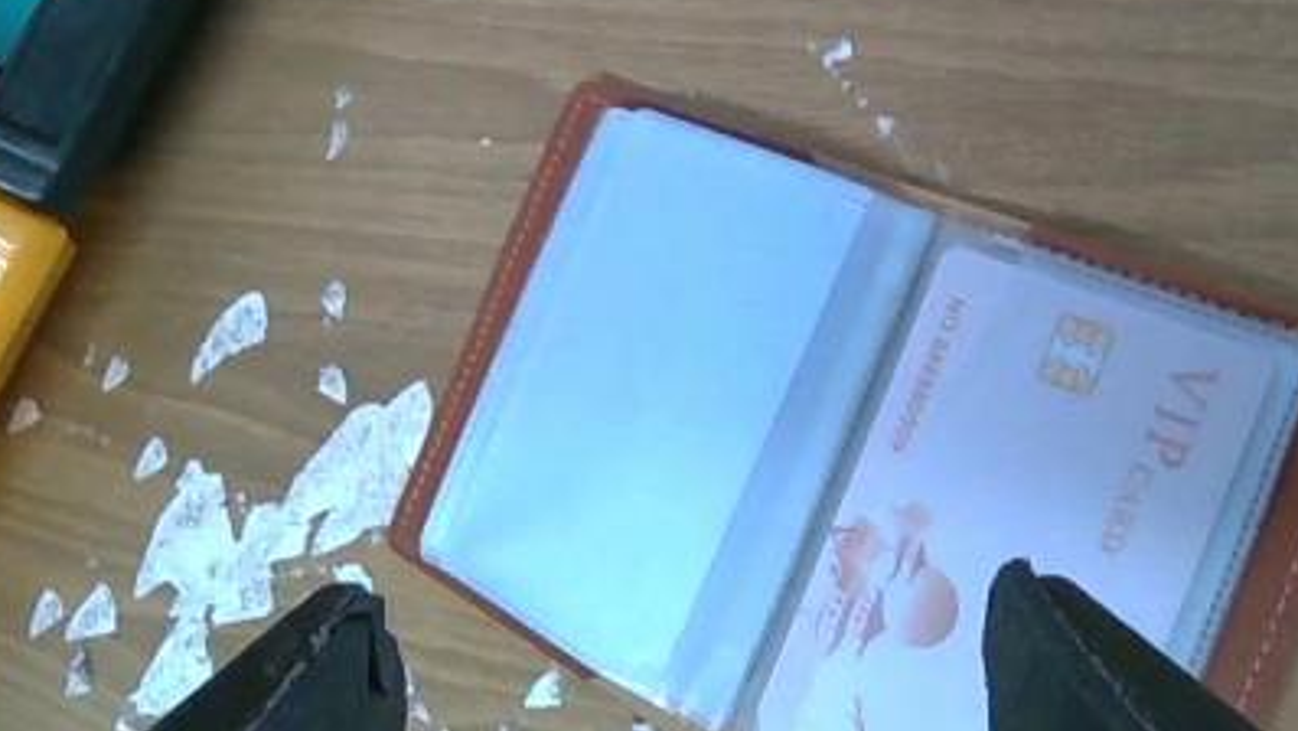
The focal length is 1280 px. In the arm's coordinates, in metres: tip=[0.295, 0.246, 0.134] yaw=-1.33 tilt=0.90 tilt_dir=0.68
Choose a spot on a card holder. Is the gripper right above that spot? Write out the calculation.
Card holder: pixel (702, 393)
Going straight down, the gripper lands at: (1066, 652)
Offset right in the image ≈ -0.056 m
Offset up in the image ≈ 0.045 m
Image right, in the arm's axes = (cos(yaw), sin(yaw)) = (cos(-1.33), sin(-1.33)) = (0.238, -0.971)
Image up, in the arm's axes = (-sin(yaw), cos(yaw)) = (0.971, 0.238)
Move = offset right · image right + offset up · image up = -0.056 · (0.238, -0.971) + 0.045 · (0.971, 0.238) = (0.030, 0.065) m
New position = tip + move = (0.295, 0.246) + (0.030, 0.065) = (0.325, 0.311) m
Length of the move = √(0.030² + 0.065²) = 0.072 m
Lined up (within 0.02 m)? 0.072 ≥ 0.02, so no
